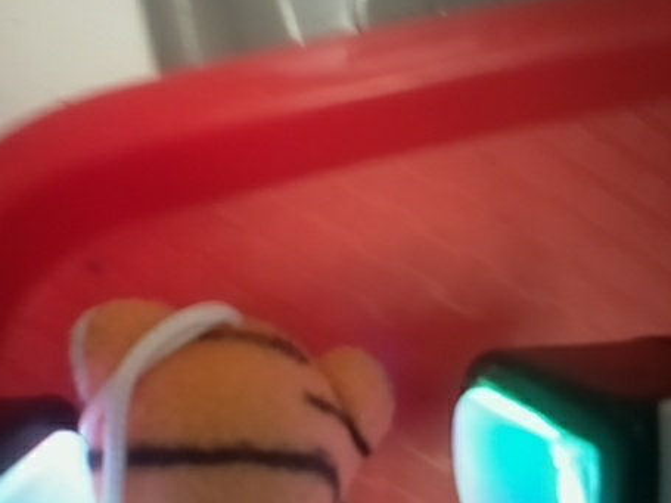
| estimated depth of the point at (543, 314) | 3.5 inches |
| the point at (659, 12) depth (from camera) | 3.5 inches |
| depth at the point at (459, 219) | 3.5 inches |
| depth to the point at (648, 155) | 3.8 inches |
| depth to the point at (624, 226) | 3.7 inches |
